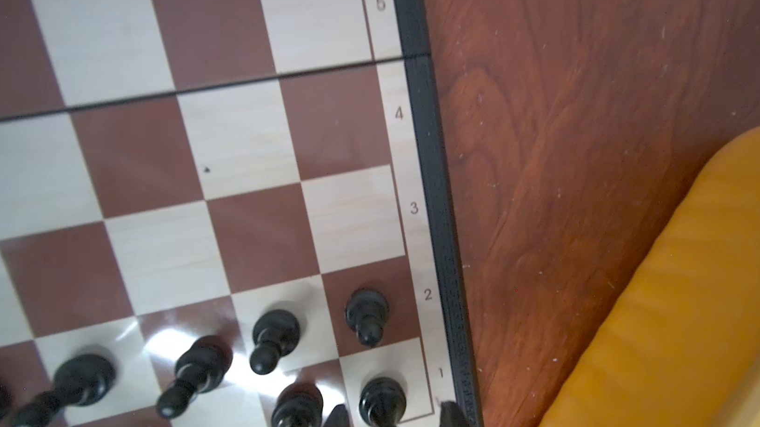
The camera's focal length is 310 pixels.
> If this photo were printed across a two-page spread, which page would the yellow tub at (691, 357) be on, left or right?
right
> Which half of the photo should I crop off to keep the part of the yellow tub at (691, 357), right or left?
left
